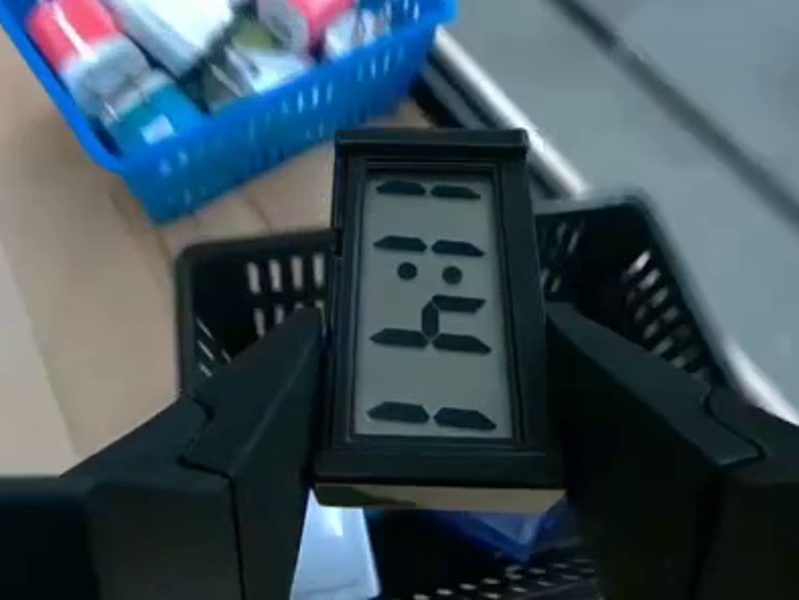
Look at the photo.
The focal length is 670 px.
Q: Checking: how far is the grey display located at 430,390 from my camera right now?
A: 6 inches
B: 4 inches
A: B: 4 inches
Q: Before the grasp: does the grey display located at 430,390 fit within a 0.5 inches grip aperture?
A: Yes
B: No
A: B: No
